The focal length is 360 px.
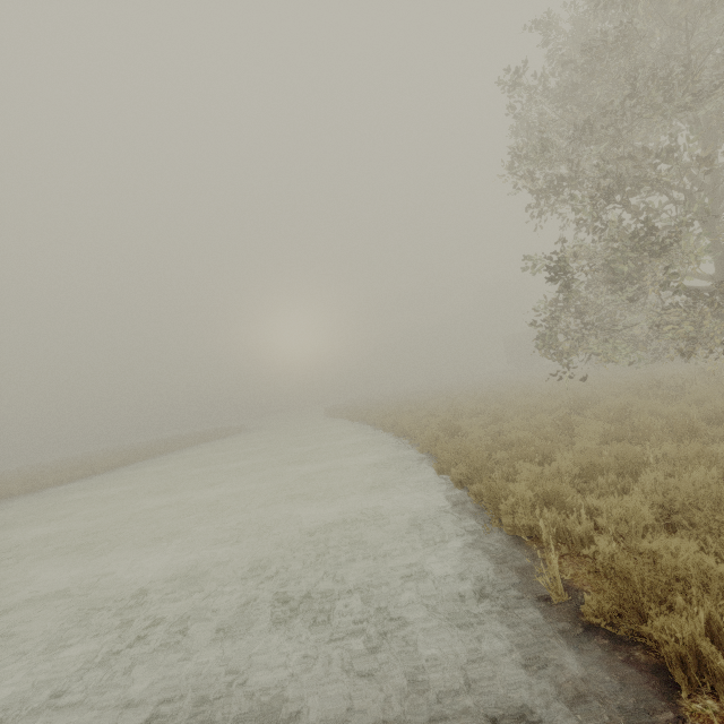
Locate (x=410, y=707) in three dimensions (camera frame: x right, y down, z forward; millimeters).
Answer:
(388, 2786, 2918)

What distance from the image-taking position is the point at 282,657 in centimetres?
379

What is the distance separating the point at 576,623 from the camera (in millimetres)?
3354

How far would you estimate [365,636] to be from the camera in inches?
152

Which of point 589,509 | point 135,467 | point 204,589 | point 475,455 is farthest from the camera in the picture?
point 135,467

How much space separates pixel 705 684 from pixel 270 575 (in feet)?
16.8

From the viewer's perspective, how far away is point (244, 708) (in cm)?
321

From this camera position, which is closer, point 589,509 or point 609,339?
point 589,509

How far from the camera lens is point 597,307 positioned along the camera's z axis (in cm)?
1213

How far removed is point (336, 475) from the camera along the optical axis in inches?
471

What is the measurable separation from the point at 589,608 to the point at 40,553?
12.0m

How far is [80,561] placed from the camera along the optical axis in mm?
8039

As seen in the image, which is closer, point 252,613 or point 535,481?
point 252,613

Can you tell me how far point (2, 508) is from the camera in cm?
1648

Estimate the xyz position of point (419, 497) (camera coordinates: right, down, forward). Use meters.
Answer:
(1.25, 2.97, 7.95)

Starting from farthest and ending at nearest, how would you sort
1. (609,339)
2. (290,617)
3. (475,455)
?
(609,339), (475,455), (290,617)

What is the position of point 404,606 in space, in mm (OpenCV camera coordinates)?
(500, 2889, 4270)

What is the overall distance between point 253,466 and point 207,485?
9.07ft

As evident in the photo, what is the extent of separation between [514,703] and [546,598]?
127 cm

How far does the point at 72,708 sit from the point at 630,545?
614 cm

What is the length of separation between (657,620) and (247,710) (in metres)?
3.46

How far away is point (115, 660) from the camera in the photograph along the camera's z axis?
4277 millimetres

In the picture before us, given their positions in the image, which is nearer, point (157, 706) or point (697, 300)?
point (157, 706)
